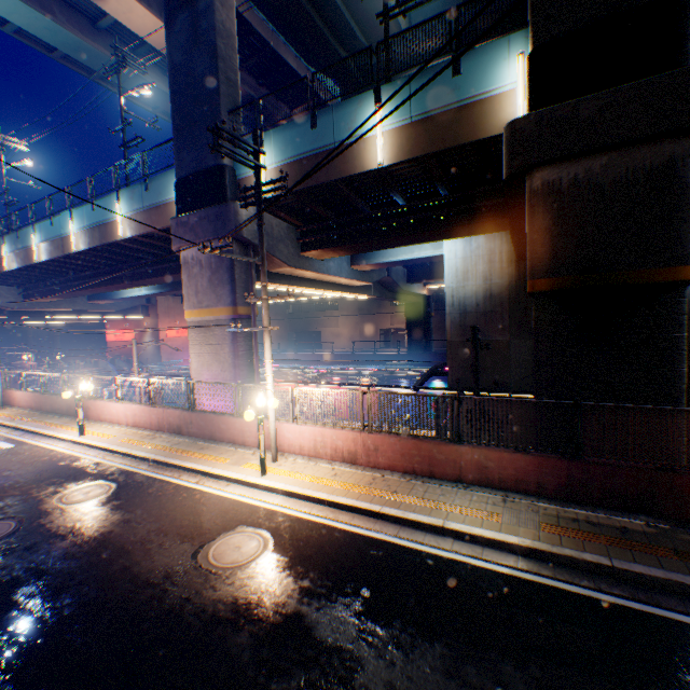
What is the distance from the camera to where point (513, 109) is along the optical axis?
31.4ft

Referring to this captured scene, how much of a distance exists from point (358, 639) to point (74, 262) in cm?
2833

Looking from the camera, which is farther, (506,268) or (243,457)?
(506,268)

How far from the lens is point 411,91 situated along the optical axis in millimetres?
10828

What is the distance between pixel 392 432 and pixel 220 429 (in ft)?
22.3

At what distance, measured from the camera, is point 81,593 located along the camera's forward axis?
5871mm

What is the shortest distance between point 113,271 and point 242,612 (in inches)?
1063

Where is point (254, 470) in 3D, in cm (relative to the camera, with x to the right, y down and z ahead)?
(-264, 368, 1012)

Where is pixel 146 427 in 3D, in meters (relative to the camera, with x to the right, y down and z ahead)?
(-8.62, 3.57, 14.95)

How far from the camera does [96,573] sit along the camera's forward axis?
250 inches

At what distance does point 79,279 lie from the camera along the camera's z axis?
91.0 ft

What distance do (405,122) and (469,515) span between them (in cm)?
1136

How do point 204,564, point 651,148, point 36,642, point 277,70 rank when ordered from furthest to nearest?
point 277,70 > point 651,148 > point 204,564 > point 36,642

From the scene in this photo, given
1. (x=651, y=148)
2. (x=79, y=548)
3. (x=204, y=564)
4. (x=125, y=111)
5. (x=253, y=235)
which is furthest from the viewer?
(x=125, y=111)

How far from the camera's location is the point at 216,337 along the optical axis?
584 inches

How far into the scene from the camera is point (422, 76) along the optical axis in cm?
1064

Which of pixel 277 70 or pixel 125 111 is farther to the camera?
pixel 277 70

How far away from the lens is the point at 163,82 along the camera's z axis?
27.1 meters

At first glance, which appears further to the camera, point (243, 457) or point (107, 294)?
point (107, 294)

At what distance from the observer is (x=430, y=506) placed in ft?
25.3

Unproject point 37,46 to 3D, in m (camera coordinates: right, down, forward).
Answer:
(-21.69, -21.01, 24.31)

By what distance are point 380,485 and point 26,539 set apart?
7.98 meters

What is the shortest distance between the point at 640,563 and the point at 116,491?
12.0m
